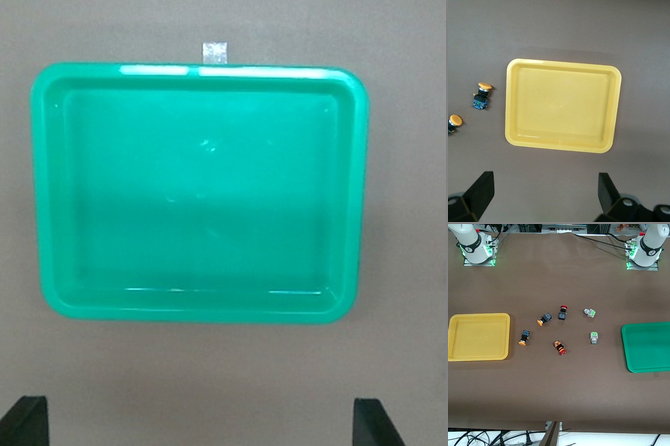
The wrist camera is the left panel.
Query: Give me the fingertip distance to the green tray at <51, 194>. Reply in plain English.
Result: That's about 41.2 cm.
